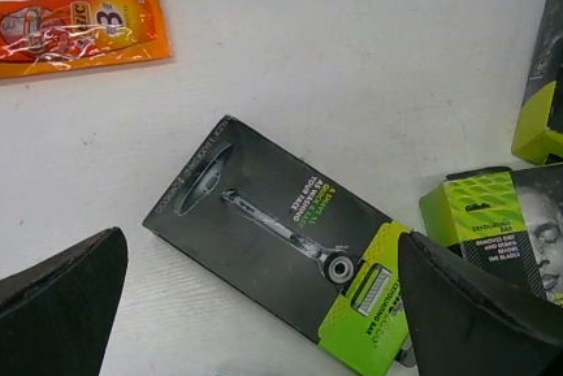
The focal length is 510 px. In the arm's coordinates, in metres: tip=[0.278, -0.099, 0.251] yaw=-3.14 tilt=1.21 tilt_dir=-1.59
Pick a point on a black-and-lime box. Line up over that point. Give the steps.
Black-and-lime box: pixel (247, 210)
Going straight down, the gripper lands at: (253, 298)
Error right in the image ~ -0.006 m
Error up in the image ~ 0.056 m
Image right, in the arm's axes = (cos(yaw), sin(yaw)) = (cos(-3.14), sin(-3.14)) = (-1.000, -0.002)
Image up, in the arm's axes = (-sin(yaw), cos(yaw)) = (0.002, -1.000)
Move = error right * image right + error up * image up = -0.006 * (-1.000, -0.002) + 0.056 * (0.002, -1.000) = (0.006, -0.056) m
Target = tip + move = (0.278, -0.099) + (0.006, -0.056) = (0.284, -0.155) m
Length of the move = sqrt(0.006**2 + (-0.056)**2) = 0.056 m
Lined up to begin with (within 0.02 m)? 0.056 >= 0.02, so no
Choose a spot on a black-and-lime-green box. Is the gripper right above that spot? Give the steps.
Black-and-lime-green box: pixel (519, 223)
Going straight down, the gripper lands at: (253, 298)
Error right in the image ~ 0.179 m
Error up in the image ~ 0.054 m
Image right, in the arm's axes = (cos(yaw), sin(yaw)) = (cos(-3.14), sin(-3.14)) = (-1.000, -0.002)
Image up, in the arm's axes = (-sin(yaw), cos(yaw)) = (0.002, -1.000)
Move = error right * image right + error up * image up = 0.179 * (-1.000, -0.002) + 0.054 * (0.002, -1.000) = (-0.179, -0.054) m
Target = tip + move = (0.278, -0.099) + (-0.179, -0.054) = (0.099, -0.153) m
Length of the move = sqrt((-0.179)**2 + (-0.054)**2) = 0.187 m
Lined up (within 0.02 m)? 0.187 >= 0.02, so no
